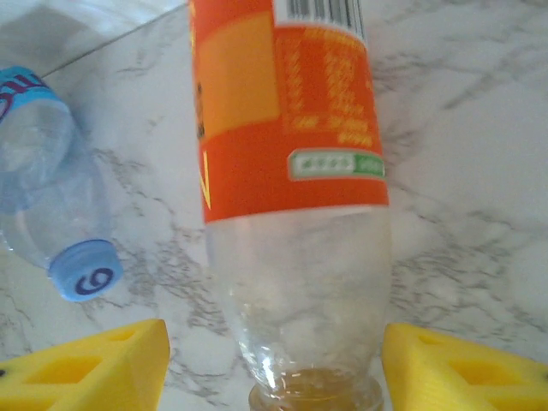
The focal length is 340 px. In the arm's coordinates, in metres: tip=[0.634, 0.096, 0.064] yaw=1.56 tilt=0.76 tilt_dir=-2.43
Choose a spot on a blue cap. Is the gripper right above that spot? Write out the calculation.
Blue cap: pixel (86, 270)
Where the gripper would land: (275, 338)
Error right in the picture ≈ -0.117 m
Error up in the picture ≈ 0.014 m
Picture right, in the arm's axes = (cos(yaw), sin(yaw)) = (cos(1.56), sin(1.56)) = (0.011, 1.000)
Picture up, in the arm's axes = (-sin(yaw), cos(yaw)) = (-1.000, 0.011)
Move = error right × picture right + error up × picture up = -0.117 × (0.011, 1.000) + 0.014 × (-1.000, 0.011) = (-0.015, -0.117) m
Target = tip + move = (0.634, 0.096) + (-0.015, -0.117) = (0.619, -0.021) m
Distance to move = √((-0.015)² + (-0.117)²) = 0.118 m
Lined up (within 0.02 m)? 0.118 ≥ 0.02, so no
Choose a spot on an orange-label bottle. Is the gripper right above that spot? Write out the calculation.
Orange-label bottle: pixel (288, 128)
Where the gripper would land: (275, 338)
Error right in the picture ≈ 0.012 m
Error up in the picture ≈ 0.053 m
Picture right, in the arm's axes = (cos(yaw), sin(yaw)) = (cos(1.56), sin(1.56)) = (0.011, 1.000)
Picture up, in the arm's axes = (-sin(yaw), cos(yaw)) = (-1.000, 0.011)
Move = error right × picture right + error up × picture up = 0.012 × (0.011, 1.000) + 0.053 × (-1.000, 0.011) = (-0.053, 0.013) m
Target = tip + move = (0.634, 0.096) + (-0.053, 0.013) = (0.581, 0.109) m
Distance to move = √((-0.053)² + 0.013²) = 0.055 m
Lined up (within 0.02 m)? 0.055 ≥ 0.02, so no
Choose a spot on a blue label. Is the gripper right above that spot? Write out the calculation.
Blue label: pixel (21, 87)
Where the gripper would land: (275, 338)
Error right in the picture ≈ -0.190 m
Error up in the picture ≈ 0.124 m
Picture right, in the arm's axes = (cos(yaw), sin(yaw)) = (cos(1.56), sin(1.56)) = (0.011, 1.000)
Picture up, in the arm's axes = (-sin(yaw), cos(yaw)) = (-1.000, 0.011)
Move = error right × picture right + error up × picture up = -0.190 × (0.011, 1.000) + 0.124 × (-1.000, 0.011) = (-0.126, -0.189) m
Target = tip + move = (0.634, 0.096) + (-0.126, -0.189) = (0.508, -0.093) m
Distance to move = √((-0.126)² + (-0.189)²) = 0.227 m
Lined up (within 0.02 m)? 0.227 ≥ 0.02, so no
